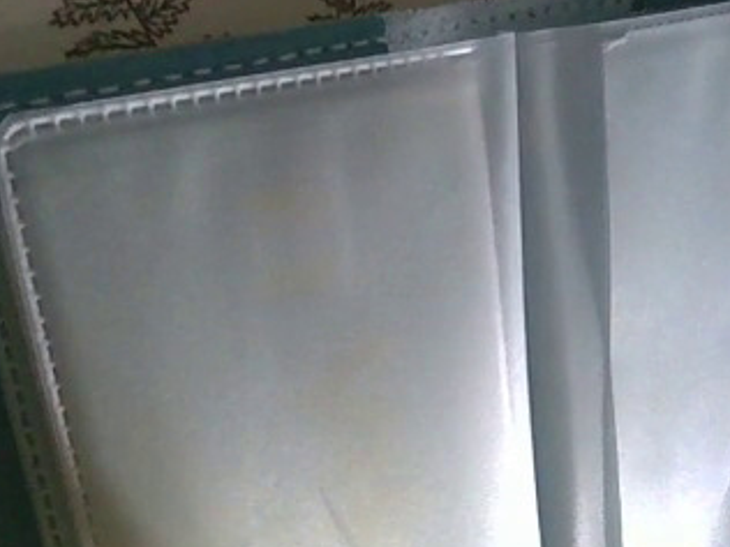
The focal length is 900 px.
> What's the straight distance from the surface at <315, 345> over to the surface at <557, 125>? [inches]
1.6 in
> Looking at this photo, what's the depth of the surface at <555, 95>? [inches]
4.2 in
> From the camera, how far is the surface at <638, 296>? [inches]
4.8 in
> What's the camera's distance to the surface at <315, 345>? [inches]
3.7 in
